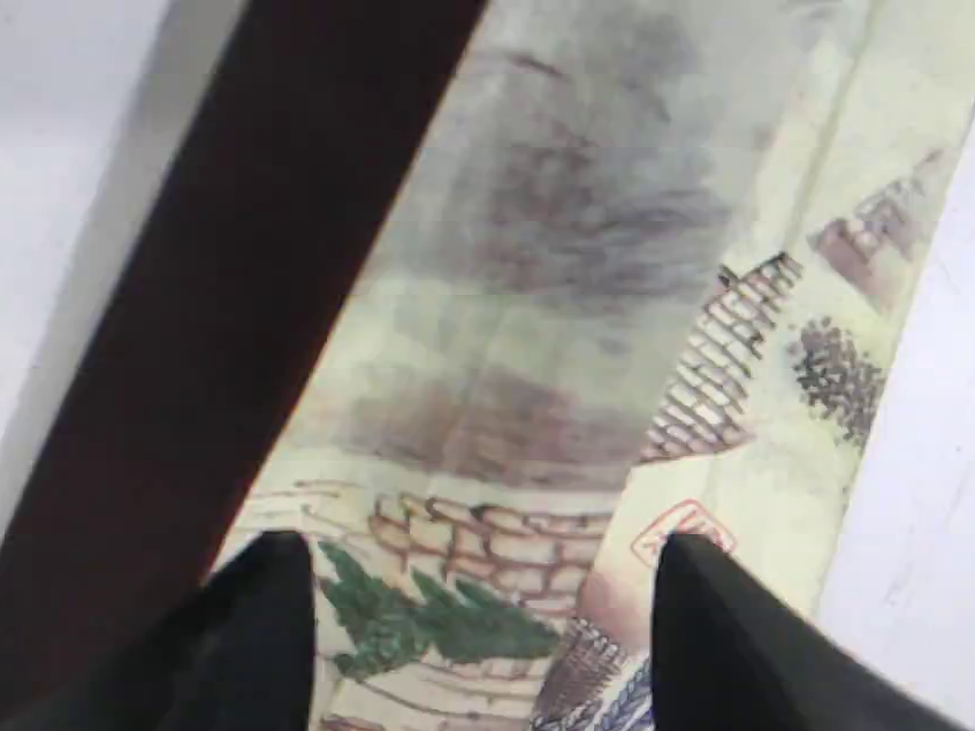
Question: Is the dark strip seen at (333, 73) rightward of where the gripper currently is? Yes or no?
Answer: No.

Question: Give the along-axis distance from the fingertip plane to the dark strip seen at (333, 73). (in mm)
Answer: ~7 mm.

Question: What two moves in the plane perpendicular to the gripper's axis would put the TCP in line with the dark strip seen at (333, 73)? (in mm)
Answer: 15 mm to the left, 60 mm up.

